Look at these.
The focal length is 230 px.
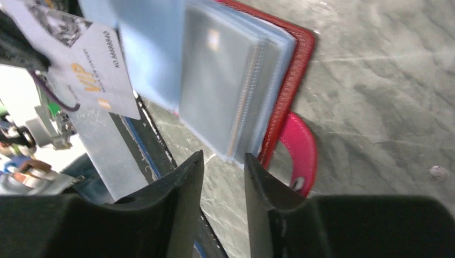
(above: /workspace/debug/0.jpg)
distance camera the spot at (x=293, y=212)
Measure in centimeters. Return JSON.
{"value_cm": 3.7}

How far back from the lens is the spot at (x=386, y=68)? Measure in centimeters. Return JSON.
{"value_cm": 8.9}

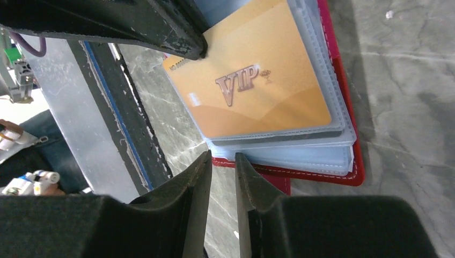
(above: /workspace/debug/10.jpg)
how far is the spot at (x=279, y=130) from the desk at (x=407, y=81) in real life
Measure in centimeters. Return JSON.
{"value_cm": 5.3}

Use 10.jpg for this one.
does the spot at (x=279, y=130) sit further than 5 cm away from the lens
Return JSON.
{"value": true}

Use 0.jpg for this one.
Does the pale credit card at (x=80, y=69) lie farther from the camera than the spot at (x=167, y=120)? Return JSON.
{"value": false}

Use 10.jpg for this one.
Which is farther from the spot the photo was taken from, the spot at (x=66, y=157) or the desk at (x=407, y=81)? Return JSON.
{"value": "spot at (x=66, y=157)"}

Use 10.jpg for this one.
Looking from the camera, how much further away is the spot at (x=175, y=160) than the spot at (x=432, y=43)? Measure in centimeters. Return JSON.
{"value_cm": 15.3}

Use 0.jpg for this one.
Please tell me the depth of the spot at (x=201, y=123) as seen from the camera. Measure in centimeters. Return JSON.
{"value_cm": 17.2}

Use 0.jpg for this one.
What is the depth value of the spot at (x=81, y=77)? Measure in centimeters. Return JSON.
{"value_cm": 14.8}

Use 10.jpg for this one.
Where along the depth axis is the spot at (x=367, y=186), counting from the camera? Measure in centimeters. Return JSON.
{"value_cm": 10.4}

